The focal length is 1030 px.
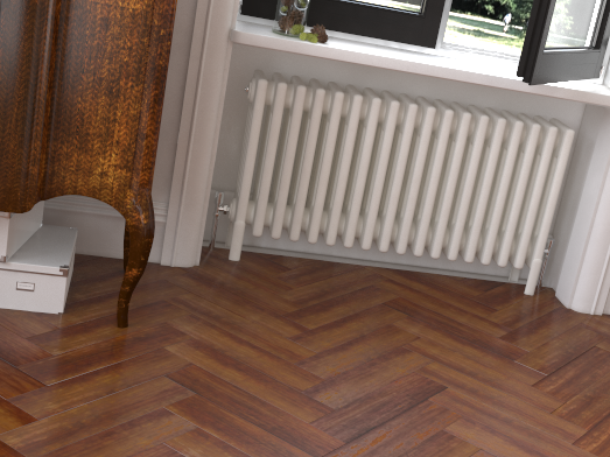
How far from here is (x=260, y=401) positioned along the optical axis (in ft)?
9.88

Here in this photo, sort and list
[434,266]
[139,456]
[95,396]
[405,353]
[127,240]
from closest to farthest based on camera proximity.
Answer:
1. [139,456]
2. [95,396]
3. [405,353]
4. [127,240]
5. [434,266]

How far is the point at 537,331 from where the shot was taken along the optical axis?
3915mm

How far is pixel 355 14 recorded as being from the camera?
3.97 m

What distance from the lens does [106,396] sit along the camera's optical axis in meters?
2.89

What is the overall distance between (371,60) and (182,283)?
1.06 meters

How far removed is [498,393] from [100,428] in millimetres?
1305

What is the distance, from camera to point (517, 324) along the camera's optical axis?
155 inches

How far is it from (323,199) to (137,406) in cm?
143

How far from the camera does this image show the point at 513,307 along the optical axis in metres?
4.13

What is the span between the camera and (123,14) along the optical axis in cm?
300

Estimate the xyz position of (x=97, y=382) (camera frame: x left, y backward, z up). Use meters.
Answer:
(0.58, -2.96, -0.44)

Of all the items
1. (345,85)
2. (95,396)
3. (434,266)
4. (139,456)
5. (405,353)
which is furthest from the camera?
(434,266)

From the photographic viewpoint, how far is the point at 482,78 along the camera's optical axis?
12.5 feet

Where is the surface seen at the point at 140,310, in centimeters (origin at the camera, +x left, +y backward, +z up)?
(54, -348, -27)

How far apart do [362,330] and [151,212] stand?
89 cm

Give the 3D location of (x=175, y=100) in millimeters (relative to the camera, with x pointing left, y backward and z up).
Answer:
(459, -3744, 455)

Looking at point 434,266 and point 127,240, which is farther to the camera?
point 434,266

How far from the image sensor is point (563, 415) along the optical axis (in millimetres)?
3253

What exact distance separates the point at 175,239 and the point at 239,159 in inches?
20.8

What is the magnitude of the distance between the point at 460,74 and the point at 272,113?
0.72 m

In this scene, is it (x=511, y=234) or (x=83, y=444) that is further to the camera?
(x=511, y=234)

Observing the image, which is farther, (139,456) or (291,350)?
(291,350)
